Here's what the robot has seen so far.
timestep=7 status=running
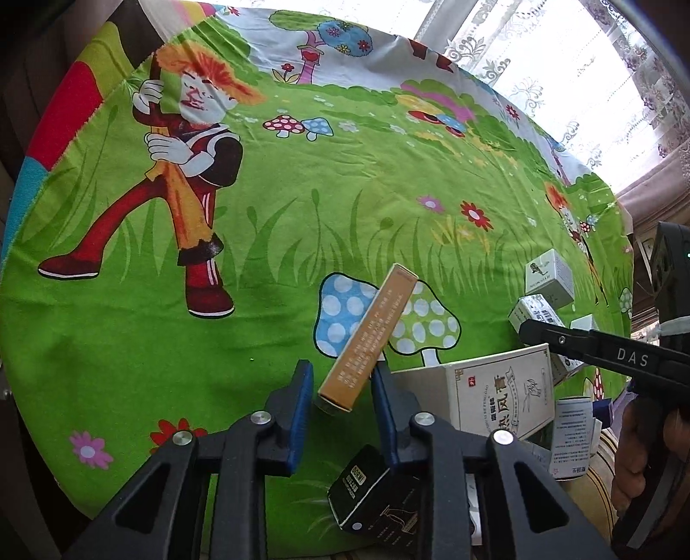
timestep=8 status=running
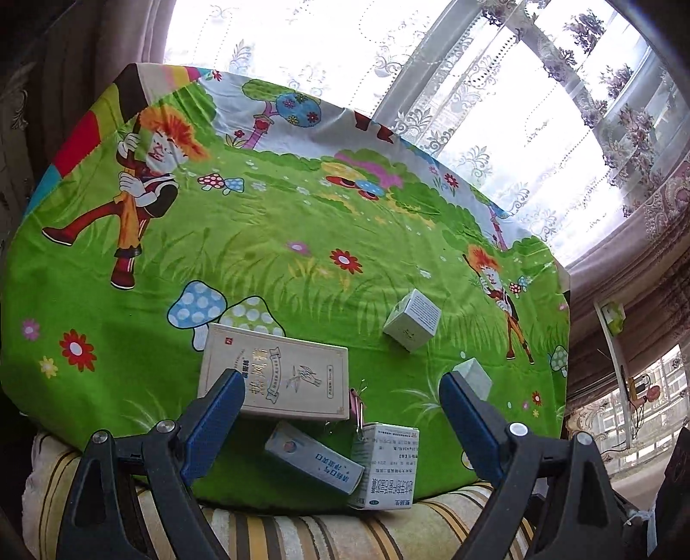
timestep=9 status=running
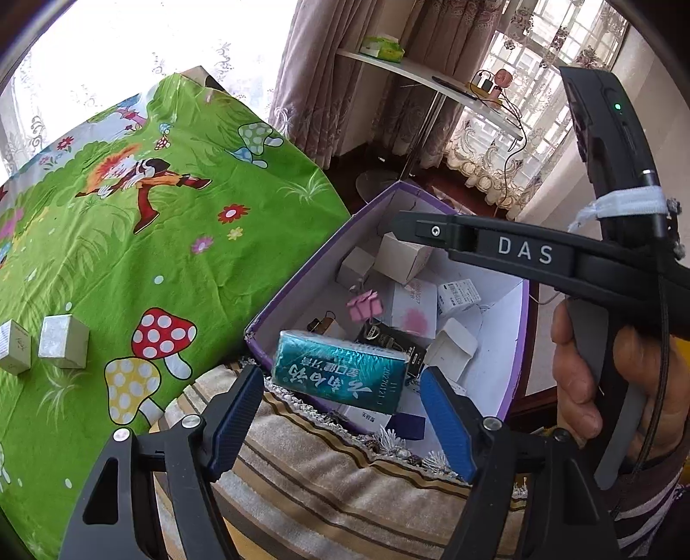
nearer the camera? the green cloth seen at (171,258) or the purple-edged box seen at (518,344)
The green cloth

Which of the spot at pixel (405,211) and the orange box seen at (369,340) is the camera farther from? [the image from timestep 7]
The spot at pixel (405,211)

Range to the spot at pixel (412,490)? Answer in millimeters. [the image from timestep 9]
107mm

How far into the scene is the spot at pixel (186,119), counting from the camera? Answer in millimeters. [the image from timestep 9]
305mm

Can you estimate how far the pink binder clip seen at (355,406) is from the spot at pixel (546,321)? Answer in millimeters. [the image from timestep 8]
487mm

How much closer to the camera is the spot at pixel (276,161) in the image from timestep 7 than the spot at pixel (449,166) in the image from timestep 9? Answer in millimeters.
1255mm

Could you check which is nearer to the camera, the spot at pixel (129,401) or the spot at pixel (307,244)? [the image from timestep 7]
The spot at pixel (129,401)

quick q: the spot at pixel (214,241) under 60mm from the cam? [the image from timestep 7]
No

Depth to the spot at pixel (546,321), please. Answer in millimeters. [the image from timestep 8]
435mm

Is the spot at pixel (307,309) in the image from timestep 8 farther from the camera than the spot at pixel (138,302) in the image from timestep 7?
Yes

